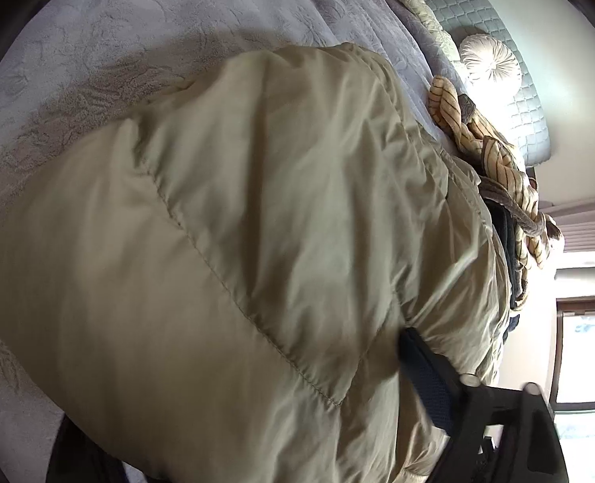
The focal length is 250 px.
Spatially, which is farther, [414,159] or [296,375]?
[414,159]

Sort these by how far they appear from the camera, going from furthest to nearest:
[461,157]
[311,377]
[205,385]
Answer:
[461,157]
[311,377]
[205,385]

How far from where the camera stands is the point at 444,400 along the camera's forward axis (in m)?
0.062

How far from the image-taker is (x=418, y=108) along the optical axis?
32.6 cm

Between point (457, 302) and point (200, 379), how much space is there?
122mm

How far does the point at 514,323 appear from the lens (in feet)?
1.502

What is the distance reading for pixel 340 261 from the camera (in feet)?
0.257

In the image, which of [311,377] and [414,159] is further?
[414,159]

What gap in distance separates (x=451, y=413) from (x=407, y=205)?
8.8 centimetres

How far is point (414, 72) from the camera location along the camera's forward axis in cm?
35.1

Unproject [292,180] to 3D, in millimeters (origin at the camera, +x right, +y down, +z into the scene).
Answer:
(-1, -17, 66)

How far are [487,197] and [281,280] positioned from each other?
416mm

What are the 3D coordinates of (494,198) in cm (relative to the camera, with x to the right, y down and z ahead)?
(32.4, -7.9, 30.7)

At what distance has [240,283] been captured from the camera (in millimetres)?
60

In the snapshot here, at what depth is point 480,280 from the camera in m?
0.114

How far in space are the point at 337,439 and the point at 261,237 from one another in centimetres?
7.4

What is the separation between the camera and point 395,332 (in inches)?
3.65
